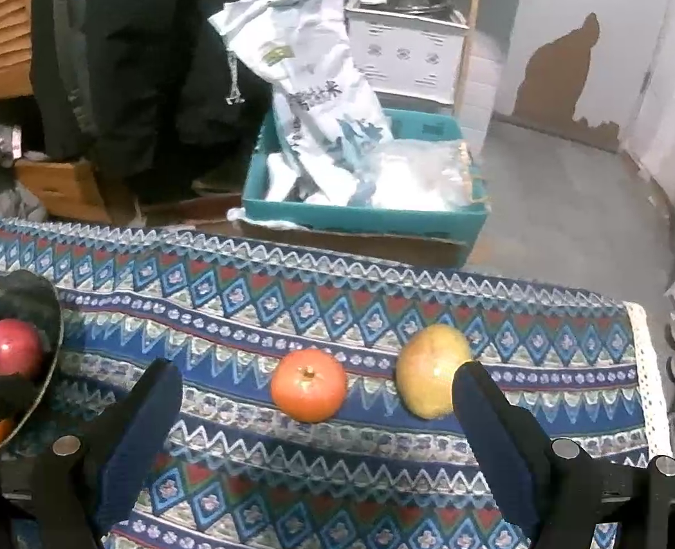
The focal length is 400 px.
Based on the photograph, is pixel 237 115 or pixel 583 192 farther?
pixel 583 192

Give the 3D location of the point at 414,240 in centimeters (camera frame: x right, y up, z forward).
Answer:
(11.1, 4.9, 56.8)

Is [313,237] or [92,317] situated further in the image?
[313,237]

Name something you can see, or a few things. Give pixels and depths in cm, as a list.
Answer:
- mango [431, 371]: 31.6 cm
- teal crate [367, 219]: 54.2 cm

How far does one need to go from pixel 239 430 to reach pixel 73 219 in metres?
0.922

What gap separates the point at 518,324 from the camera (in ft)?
1.311

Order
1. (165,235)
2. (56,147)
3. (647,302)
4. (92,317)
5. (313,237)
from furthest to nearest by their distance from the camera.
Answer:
(647,302)
(56,147)
(313,237)
(165,235)
(92,317)

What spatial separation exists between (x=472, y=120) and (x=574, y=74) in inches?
27.94

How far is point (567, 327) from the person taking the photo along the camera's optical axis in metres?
0.391

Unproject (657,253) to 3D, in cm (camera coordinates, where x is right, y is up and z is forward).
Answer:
(111.1, 6.2, 104.4)

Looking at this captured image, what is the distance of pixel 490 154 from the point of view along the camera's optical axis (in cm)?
130.9

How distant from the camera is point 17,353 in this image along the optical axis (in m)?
0.285

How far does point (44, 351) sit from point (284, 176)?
17.15 inches

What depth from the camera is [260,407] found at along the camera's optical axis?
0.342 m

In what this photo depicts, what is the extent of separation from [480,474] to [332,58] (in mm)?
605

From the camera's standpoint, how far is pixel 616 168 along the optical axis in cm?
135.8

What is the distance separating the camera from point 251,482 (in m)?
0.296

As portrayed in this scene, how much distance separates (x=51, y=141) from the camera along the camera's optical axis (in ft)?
2.002
